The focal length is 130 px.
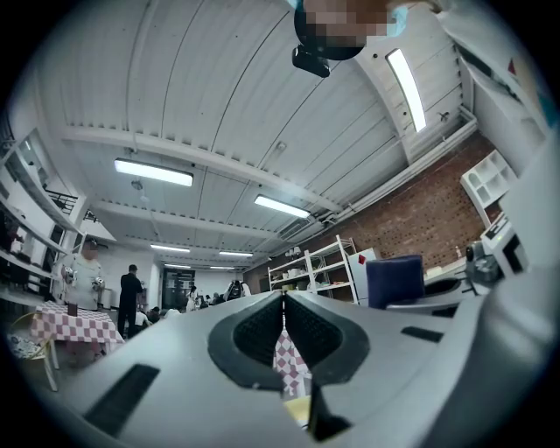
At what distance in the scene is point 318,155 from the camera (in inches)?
75.50

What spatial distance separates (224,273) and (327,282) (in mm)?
3977

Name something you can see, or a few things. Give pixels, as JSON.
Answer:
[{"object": "cloth", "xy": [396, 281]}]

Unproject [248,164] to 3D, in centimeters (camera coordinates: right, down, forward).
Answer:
(-52.6, -96.3, 189.8)

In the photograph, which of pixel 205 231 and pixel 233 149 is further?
pixel 205 231

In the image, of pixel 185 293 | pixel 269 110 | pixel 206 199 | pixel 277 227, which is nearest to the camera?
pixel 269 110

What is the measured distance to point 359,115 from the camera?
4.389ft

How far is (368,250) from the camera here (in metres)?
2.130

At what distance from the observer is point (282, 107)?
1.234m

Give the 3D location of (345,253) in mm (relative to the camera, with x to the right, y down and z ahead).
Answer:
(1292, 559, 2520)

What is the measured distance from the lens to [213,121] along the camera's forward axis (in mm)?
1230

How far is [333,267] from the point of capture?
274.2 cm

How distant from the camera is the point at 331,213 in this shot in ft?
10.519

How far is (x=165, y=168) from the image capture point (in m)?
1.277

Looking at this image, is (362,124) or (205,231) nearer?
(362,124)

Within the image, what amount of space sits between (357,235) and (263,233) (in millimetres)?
2591

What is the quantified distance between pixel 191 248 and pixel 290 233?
3.468 m

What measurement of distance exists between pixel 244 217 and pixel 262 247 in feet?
6.604
